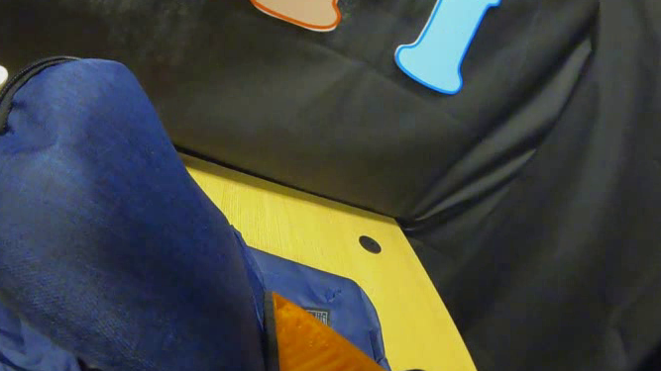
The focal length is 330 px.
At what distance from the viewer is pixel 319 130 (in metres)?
0.523

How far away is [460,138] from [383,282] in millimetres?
355

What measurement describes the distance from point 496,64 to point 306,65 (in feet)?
1.279

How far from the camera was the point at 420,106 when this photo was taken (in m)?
0.543

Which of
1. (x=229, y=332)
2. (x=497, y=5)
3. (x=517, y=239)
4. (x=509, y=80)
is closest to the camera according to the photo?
(x=229, y=332)

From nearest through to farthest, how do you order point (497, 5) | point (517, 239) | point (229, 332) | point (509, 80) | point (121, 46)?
point (229, 332)
point (121, 46)
point (497, 5)
point (509, 80)
point (517, 239)

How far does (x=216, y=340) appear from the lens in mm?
79

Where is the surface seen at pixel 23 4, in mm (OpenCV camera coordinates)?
(-426, -300, 219)

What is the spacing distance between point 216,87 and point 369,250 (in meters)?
0.421

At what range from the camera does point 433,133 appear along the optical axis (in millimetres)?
592

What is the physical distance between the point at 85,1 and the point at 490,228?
3.544ft

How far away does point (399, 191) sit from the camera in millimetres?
674

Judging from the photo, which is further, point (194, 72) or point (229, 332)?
point (194, 72)

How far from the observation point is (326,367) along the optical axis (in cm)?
8.8

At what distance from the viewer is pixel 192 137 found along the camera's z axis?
473 mm

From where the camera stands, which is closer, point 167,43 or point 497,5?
point 167,43

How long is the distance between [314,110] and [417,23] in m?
0.239

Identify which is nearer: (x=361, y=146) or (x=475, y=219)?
(x=361, y=146)

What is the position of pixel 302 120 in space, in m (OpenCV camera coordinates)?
(-0.043, -0.119, 0.501)

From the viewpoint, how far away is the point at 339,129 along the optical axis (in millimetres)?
531

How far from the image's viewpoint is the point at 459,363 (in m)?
0.420

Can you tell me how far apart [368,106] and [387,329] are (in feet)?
1.307

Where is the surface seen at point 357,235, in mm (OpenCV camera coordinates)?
(55, 112, 620)
